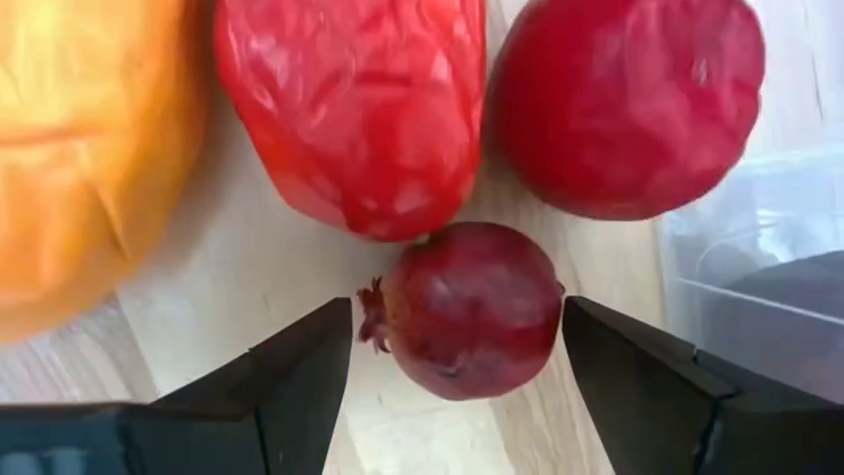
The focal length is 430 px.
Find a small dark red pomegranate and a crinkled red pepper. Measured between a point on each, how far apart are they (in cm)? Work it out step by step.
Small dark red pomegranate: at (460, 310), depth ≈ 10.4 cm
Crinkled red pepper: at (356, 112), depth ≈ 8.4 cm
Offset in the image plane ≈ 4.8 cm
Depth offset = 10.4 − 8.4 = 2.0 cm
Straight-line distance = √(offset in the image plane² + depth offset²) = √(4.8² + 2.0²) = 5.2 cm
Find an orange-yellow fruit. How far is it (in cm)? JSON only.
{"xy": [79, 157], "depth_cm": 7.5}
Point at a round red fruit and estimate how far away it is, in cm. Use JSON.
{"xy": [627, 107], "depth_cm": 9.3}
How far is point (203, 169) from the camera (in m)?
0.120
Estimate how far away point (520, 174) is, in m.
0.121
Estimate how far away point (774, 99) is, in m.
0.183
